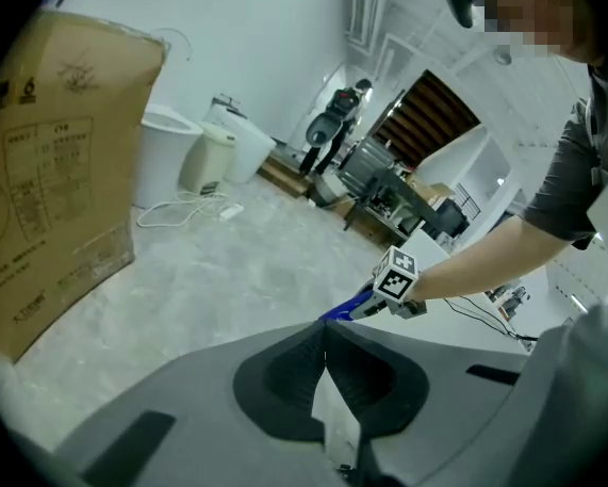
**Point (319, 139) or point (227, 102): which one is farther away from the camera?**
point (319, 139)

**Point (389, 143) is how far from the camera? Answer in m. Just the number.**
2.6

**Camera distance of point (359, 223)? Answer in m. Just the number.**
2.2

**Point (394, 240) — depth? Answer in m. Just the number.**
2.2

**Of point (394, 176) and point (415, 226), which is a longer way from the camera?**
point (415, 226)

